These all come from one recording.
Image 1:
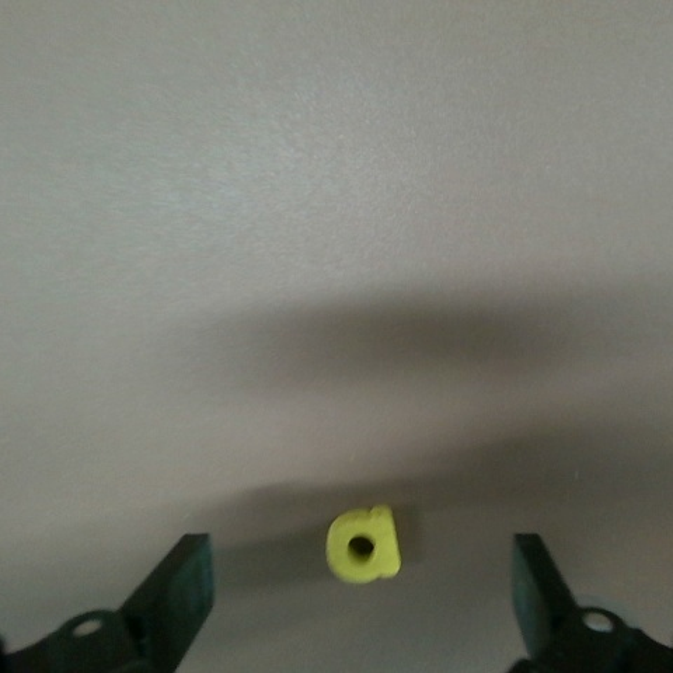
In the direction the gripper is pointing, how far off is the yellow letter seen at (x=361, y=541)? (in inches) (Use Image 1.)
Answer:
Roughly 1.3 inches
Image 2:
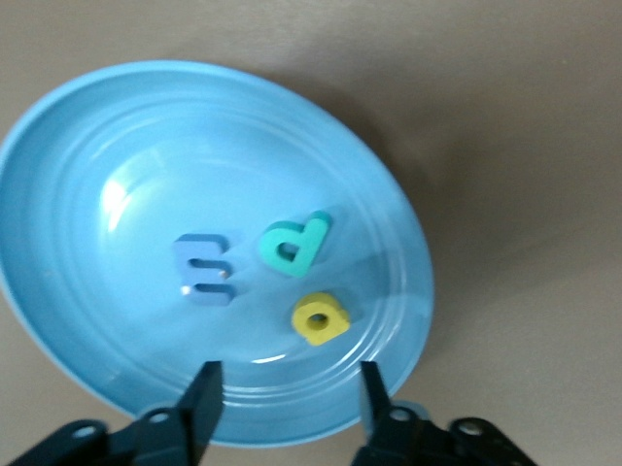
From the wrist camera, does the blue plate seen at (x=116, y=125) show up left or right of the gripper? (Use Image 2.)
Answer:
Left
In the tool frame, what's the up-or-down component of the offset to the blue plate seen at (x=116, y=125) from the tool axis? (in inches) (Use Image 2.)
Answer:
Up: 4.3 inches
